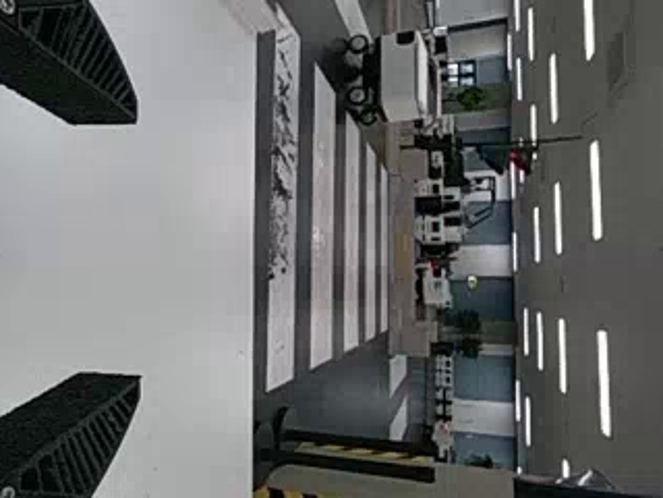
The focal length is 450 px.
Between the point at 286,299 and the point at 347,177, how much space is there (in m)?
1.826

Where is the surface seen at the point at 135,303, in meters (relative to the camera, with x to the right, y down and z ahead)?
(-0.177, 0.050, 0.397)

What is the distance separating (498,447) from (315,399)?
39.935 ft

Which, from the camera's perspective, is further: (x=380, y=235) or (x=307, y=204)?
(x=380, y=235)

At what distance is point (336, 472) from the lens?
8.137ft

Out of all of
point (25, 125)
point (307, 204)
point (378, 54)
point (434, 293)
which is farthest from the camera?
point (434, 293)

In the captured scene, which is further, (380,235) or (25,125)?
(380,235)

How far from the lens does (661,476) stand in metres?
4.101

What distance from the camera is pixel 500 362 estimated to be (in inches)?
546.00

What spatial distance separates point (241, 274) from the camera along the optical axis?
0.585 metres

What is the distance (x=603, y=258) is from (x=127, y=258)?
637.5 cm

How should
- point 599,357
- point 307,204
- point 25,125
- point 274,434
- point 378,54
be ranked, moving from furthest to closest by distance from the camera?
point 599,357
point 378,54
point 307,204
point 274,434
point 25,125

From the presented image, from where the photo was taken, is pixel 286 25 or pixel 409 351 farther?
pixel 409 351

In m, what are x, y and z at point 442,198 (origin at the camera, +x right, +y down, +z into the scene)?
(2.246, -1.042, 9.337)

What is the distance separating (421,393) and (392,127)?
24.221 ft

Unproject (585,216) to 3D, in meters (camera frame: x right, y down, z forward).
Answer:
(3.572, -0.456, 6.525)

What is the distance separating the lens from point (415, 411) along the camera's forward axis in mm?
10026

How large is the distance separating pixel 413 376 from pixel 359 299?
5.703m

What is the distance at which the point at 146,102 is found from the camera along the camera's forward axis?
0.413 meters

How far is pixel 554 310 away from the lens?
8552mm

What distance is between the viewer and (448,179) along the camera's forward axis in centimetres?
996.9

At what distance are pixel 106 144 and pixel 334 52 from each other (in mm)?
3852

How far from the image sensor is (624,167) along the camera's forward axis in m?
4.969
